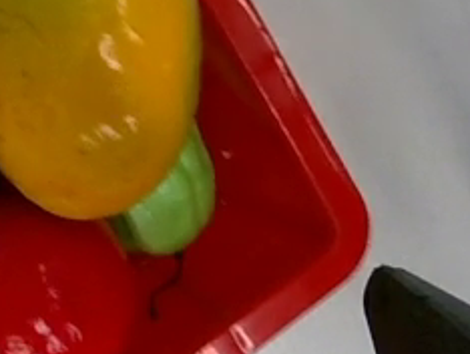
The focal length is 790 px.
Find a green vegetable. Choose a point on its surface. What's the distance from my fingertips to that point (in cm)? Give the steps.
Where the fingertips would meet: at (143, 288), depth ≈ 14.9 cm
Green vegetable: at (175, 214), depth ≈ 26.4 cm
Ahead = object depth - fingertip depth = 26.4 - 14.9 = 11.5 cm
Right of the fingertips ≈ 0.9 cm
Down from the fingertips ≈ -1.0 cm
Distance = √(ahead² + right² + down²) = √(11.5² + 0.9² + (-1.0)²) = 11.6 cm
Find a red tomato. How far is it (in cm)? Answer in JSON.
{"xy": [27, 290], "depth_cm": 22.1}
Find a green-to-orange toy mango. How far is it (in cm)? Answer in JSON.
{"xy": [73, 23], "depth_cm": 18.0}
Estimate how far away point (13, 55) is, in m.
0.18
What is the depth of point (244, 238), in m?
0.27
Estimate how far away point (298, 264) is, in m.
0.25
